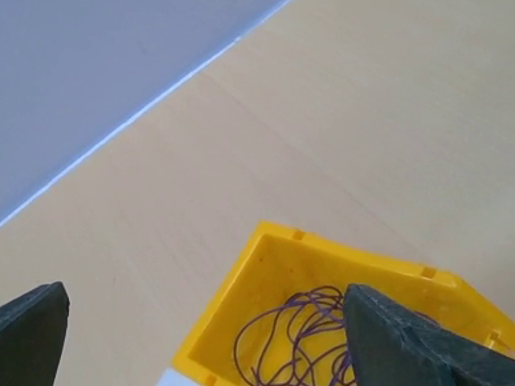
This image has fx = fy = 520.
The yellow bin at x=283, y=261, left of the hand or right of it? Right
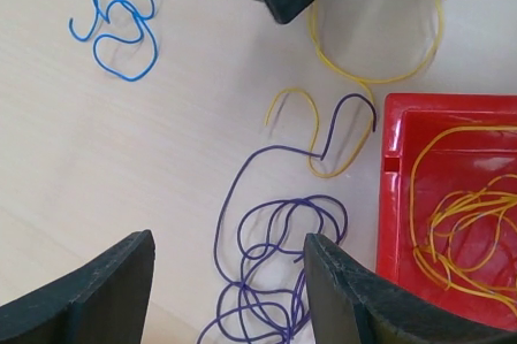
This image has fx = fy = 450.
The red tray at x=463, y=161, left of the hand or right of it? Right
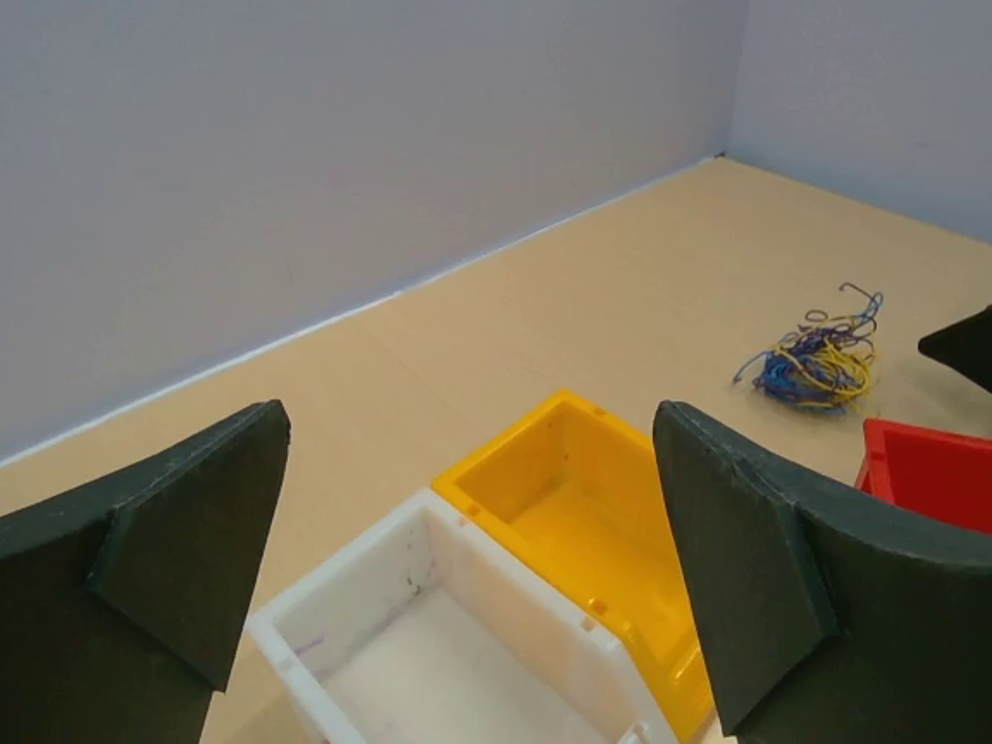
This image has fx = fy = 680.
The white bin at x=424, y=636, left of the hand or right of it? Left
